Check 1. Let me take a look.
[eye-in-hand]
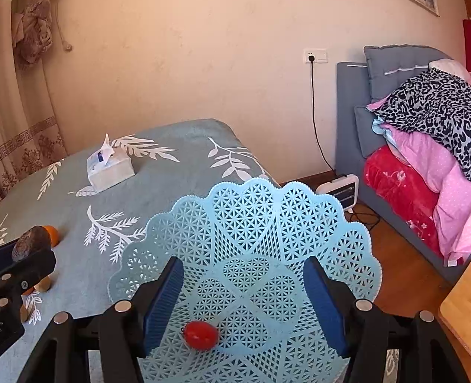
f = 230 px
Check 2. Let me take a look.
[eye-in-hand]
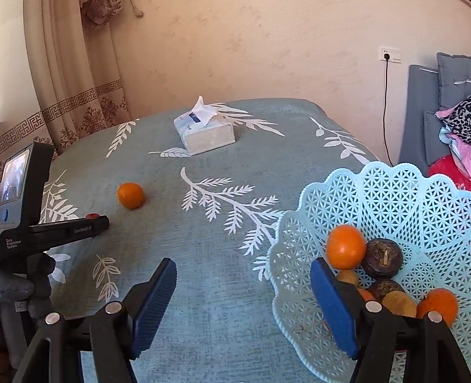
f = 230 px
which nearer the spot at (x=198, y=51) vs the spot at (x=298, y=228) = the spot at (x=298, y=228)
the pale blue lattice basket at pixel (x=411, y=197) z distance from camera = 18.7 centimetres
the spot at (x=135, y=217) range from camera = 29.2 centimetres
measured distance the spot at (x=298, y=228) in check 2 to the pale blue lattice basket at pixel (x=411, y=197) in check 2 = 13.2 centimetres
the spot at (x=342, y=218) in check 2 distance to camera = 20.7 centimetres
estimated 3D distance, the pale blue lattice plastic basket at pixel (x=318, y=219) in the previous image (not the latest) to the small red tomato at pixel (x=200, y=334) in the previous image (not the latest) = 14.2 centimetres
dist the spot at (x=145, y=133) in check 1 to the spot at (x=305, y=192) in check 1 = 51.9 centimetres
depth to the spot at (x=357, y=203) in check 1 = 136.4 centimetres
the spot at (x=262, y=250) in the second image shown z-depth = 22.0 centimetres
